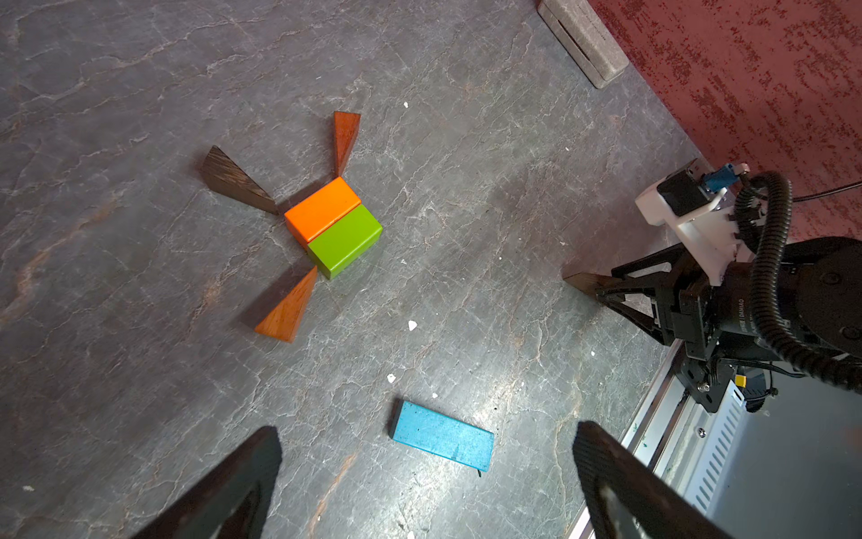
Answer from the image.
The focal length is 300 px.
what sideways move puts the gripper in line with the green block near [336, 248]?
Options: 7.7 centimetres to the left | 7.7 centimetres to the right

7.7 centimetres to the left

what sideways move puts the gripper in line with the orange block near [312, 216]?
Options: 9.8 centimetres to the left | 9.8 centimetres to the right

9.8 centimetres to the left

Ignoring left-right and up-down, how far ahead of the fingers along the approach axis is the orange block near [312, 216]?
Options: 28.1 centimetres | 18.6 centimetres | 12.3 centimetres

18.6 centimetres

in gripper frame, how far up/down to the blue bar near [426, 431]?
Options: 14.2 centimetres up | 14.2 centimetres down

14.2 centimetres down

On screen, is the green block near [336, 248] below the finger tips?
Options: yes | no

no

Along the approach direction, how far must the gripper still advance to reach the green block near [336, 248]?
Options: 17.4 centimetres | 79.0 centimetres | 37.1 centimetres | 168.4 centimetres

17.4 centimetres

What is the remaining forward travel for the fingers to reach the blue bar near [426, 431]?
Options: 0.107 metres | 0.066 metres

0.107 metres

